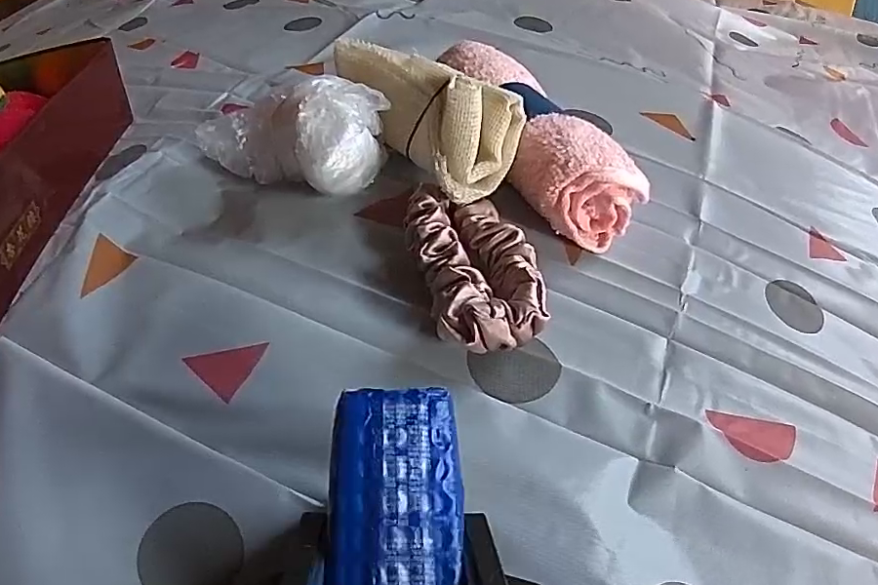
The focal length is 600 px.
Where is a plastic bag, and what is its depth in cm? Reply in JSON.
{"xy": [315, 131], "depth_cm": 21.1}
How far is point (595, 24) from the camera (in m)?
0.403
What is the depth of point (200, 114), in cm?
29.2
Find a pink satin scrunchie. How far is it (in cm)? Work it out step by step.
Pixel: (478, 258)
Edge pixels: (425, 281), (532, 245)
Size in pixels = √((532 - 425)² + (281 - 245)²) = 113 px
Real size ≈ 4.0 cm
Distance from the camera = focal length · real size / size in pixels = 600 · 4.0 / 113 = 21.2 cm
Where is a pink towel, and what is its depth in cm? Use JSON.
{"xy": [570, 170], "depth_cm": 20.3}
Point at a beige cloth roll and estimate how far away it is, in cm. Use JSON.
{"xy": [461, 126], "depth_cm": 20.3}
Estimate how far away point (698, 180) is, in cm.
26.1
